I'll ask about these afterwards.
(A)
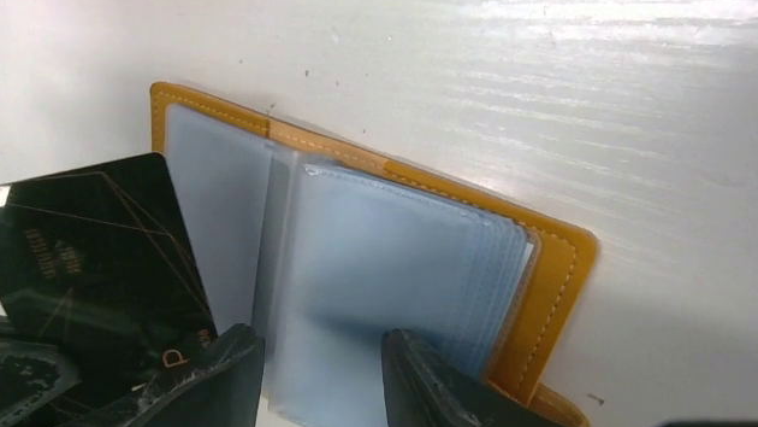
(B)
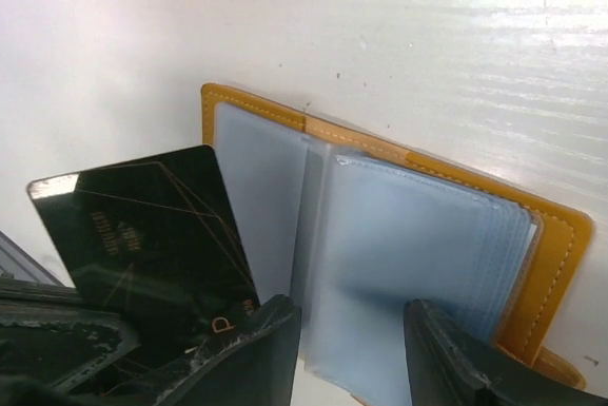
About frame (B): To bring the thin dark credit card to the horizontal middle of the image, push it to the right.
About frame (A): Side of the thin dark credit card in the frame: left.
